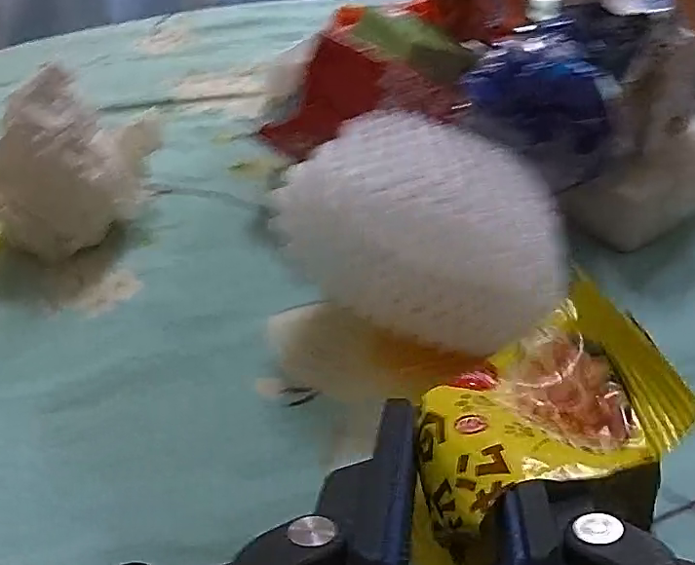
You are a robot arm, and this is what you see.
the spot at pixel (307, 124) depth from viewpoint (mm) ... 203
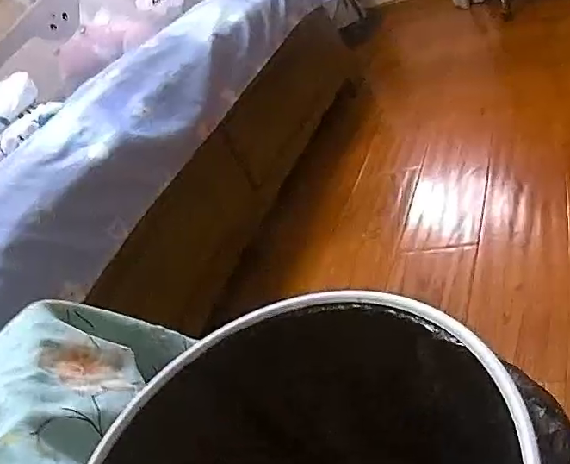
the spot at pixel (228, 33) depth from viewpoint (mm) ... 1165
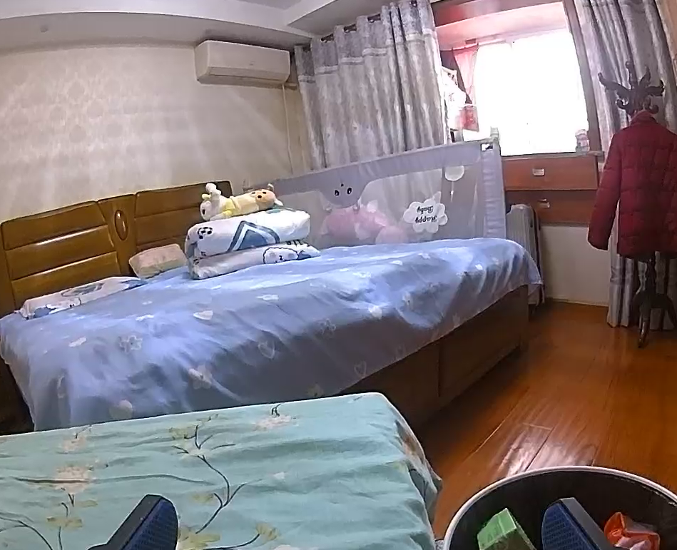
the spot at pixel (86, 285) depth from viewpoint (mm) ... 2036
